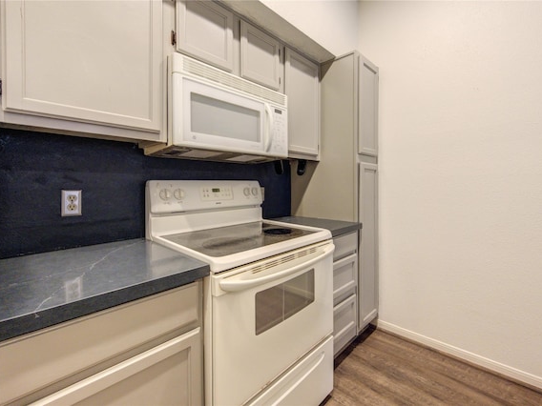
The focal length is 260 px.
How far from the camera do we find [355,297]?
1.87m

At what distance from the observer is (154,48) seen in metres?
1.11

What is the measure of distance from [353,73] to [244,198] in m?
1.16

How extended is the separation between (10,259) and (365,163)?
6.59 ft

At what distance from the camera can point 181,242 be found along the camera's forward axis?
119 cm

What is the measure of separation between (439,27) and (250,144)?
164 centimetres

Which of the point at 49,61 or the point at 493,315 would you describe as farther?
the point at 493,315

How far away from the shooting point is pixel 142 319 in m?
0.76

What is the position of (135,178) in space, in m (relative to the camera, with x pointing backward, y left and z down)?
(-1.33, 0.70, -0.13)

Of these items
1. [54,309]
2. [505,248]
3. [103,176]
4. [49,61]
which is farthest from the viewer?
[505,248]

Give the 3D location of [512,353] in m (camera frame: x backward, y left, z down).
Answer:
(-1.64, -1.48, 0.92)

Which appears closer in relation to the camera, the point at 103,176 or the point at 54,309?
the point at 54,309

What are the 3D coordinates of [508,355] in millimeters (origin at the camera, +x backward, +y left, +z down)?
(-1660, -1464, 941)

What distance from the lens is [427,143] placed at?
1927 millimetres

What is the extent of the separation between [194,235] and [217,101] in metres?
0.68

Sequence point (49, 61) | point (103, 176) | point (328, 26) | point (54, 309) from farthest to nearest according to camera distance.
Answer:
point (328, 26) → point (103, 176) → point (49, 61) → point (54, 309)

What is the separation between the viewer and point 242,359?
38.6 inches

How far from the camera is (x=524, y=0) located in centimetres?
156

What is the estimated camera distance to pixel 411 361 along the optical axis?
70.5 inches

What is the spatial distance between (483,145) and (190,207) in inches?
73.4

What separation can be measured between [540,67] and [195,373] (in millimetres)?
2342

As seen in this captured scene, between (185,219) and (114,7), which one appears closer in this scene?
(114,7)

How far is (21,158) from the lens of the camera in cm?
102
